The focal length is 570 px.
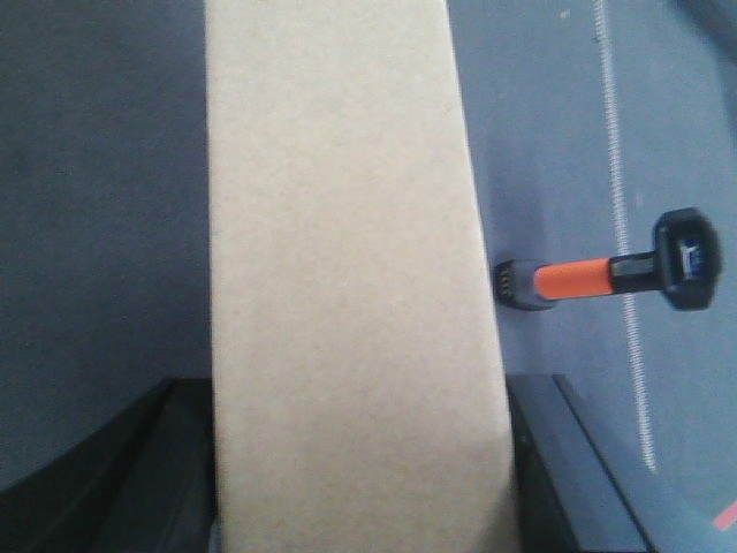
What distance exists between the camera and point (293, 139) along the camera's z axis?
3.67 inches

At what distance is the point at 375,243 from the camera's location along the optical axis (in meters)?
0.089

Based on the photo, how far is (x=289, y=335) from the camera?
3.39 inches

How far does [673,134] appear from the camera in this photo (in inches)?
28.82

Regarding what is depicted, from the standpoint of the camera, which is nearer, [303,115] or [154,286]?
[303,115]

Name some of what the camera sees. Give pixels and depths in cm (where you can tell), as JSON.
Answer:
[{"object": "scanner gun", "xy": [610, 275]}, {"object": "box", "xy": [347, 289], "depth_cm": 8.8}]

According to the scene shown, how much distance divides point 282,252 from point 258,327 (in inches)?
0.47

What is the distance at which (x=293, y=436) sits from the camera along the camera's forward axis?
0.083 m

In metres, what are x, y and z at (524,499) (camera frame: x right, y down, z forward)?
(0.023, 0.034, 0.079)

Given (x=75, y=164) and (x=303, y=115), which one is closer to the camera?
(x=303, y=115)

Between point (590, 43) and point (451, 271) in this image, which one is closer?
point (451, 271)

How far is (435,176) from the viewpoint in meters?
0.092

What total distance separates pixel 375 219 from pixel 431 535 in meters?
0.046

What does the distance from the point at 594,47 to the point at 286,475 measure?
64.9 centimetres

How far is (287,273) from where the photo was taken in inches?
3.48

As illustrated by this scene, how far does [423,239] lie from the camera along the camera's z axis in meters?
0.089

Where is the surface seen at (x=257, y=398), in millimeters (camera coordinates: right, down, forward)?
(-15, 21, 84)
